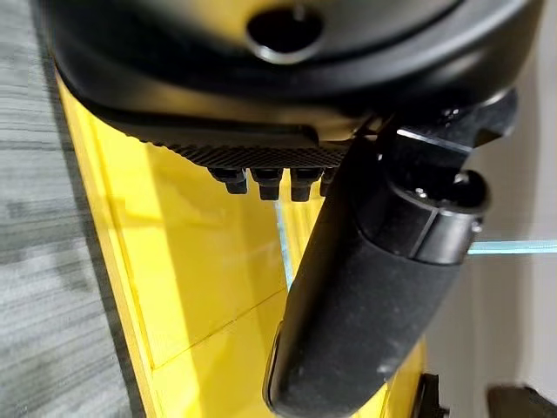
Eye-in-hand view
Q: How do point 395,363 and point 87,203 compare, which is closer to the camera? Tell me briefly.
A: Checking point 395,363 against point 87,203, the one with less depth is point 395,363.
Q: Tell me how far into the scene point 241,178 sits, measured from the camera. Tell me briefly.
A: Along the camera's viewing axis, point 241,178 is 13.6 cm out.
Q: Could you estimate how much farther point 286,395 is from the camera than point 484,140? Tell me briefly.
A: How much farther point 286,395 is than point 484,140 from the camera: 3.0 cm.
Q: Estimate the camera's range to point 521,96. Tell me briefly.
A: Point 521,96 is at a depth of 56.1 cm.
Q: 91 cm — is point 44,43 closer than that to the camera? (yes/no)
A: Yes
